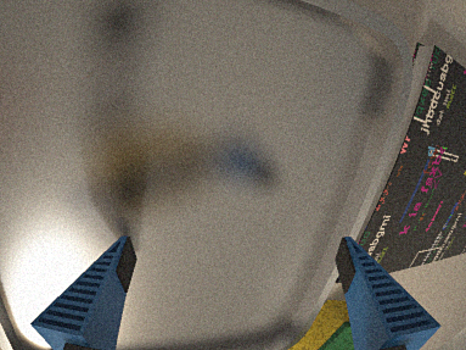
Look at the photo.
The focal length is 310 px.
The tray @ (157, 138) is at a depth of 0.127 m.
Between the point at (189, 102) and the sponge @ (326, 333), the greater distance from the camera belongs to the sponge @ (326, 333).
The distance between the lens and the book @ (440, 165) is 0.191 m.
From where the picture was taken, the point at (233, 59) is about 0.123 m away.
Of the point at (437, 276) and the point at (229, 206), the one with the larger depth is the point at (437, 276).
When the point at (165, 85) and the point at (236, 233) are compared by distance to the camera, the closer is the point at (165, 85).
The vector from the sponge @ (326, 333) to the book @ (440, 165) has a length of 0.156 m.
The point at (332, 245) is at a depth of 0.194 m.
